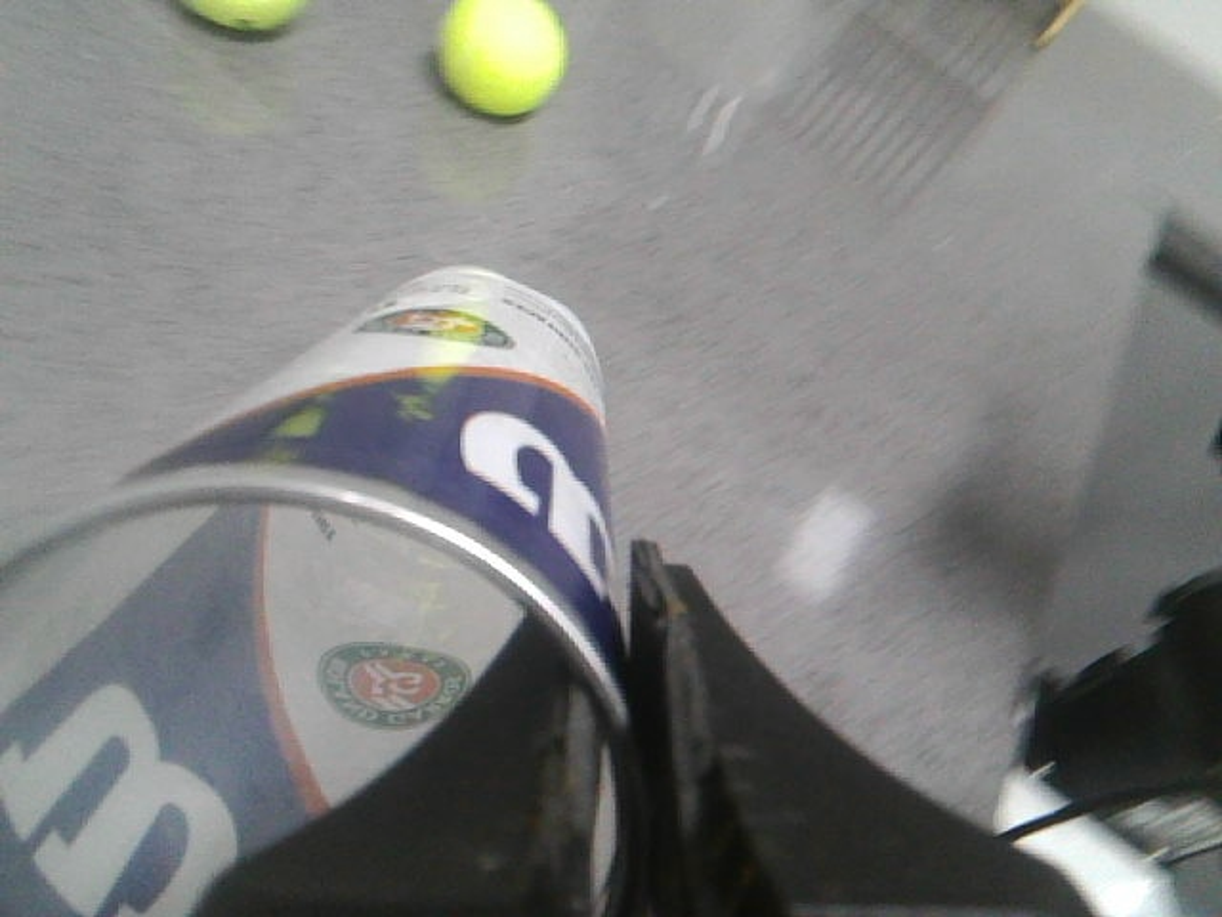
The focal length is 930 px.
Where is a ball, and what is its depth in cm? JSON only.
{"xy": [503, 48], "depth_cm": 47.2}
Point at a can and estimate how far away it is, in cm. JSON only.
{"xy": [281, 602], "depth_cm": 16.2}
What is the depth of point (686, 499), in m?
0.397
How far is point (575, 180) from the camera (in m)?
0.499
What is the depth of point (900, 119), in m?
0.683
